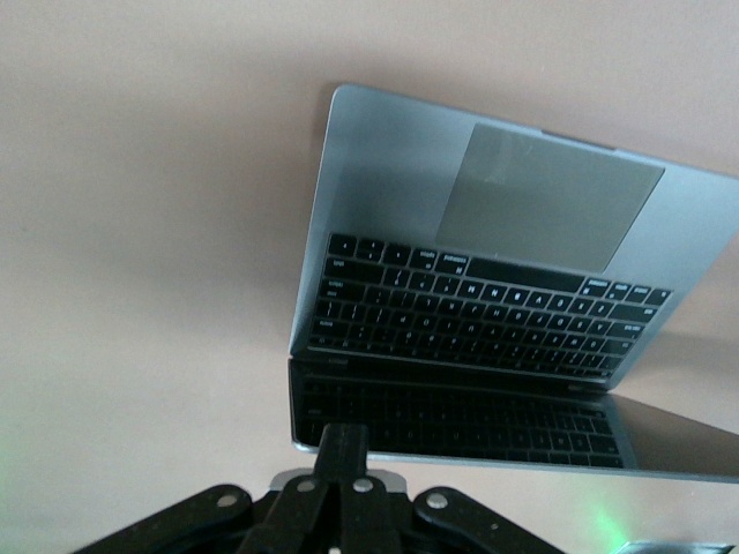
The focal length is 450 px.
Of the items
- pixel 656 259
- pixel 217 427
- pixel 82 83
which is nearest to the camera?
pixel 82 83

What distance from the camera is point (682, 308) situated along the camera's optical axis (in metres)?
0.371

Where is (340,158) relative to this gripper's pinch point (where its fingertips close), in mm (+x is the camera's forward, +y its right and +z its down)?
(104, -9, -136)

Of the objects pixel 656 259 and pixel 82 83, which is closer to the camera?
pixel 82 83

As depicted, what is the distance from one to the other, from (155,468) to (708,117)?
531 mm

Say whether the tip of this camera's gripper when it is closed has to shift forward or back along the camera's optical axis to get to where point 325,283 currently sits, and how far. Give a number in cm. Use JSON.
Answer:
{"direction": "forward", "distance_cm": 15.4}

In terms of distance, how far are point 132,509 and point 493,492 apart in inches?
15.59

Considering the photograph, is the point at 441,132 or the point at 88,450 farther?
the point at 88,450

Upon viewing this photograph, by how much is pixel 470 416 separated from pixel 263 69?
27.8cm

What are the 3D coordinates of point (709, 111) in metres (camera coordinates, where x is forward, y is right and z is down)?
(0.277, 0.210, -0.107)

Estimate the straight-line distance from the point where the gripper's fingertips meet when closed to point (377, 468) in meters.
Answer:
0.327

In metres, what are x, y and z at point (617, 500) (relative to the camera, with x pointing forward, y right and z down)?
(0.552, 0.304, 0.272)

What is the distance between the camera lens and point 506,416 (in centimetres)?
35.6

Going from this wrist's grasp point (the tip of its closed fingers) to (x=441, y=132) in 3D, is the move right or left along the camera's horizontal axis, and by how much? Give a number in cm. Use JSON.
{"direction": "right", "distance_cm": 5.1}

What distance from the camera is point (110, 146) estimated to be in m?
0.258

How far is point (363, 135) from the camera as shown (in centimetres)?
26.2

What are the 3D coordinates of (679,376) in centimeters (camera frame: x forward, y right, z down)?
(42.1, 29.1, 9.0)

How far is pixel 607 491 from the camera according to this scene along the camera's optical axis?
1.759ft

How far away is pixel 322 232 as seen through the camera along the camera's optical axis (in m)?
0.296

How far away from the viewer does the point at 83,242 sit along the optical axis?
0.291 metres

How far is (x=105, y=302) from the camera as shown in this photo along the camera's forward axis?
1.046 feet

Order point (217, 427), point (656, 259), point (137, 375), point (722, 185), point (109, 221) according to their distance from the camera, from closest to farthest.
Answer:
point (109, 221) → point (722, 185) → point (656, 259) → point (137, 375) → point (217, 427)

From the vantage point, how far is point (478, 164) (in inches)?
10.95

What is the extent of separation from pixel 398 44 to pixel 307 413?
9.43 inches

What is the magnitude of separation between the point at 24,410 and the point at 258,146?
1.023 ft

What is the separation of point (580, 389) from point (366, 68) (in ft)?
1.104
